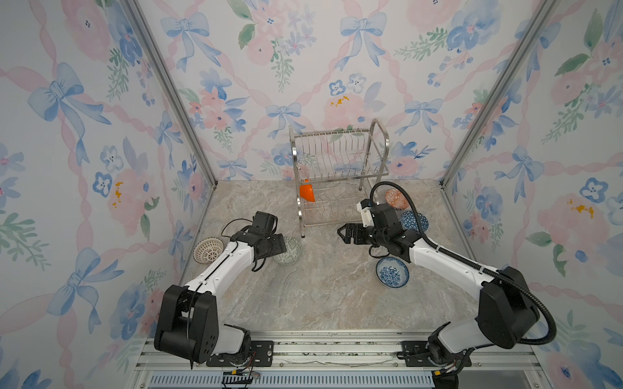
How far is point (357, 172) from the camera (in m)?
1.224
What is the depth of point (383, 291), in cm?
88.3
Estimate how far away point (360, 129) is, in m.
1.018
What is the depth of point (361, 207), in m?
0.794
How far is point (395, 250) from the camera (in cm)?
62.4
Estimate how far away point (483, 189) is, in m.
0.986
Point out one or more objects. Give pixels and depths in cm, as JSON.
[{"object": "blue floral ceramic bowl", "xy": [391, 272], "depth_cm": 91.5}]
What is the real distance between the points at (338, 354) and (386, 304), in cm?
23.3
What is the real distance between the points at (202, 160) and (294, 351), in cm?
88.7
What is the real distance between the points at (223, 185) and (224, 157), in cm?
15.4
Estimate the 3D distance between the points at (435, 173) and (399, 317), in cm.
74.8
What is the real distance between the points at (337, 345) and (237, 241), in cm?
48.7
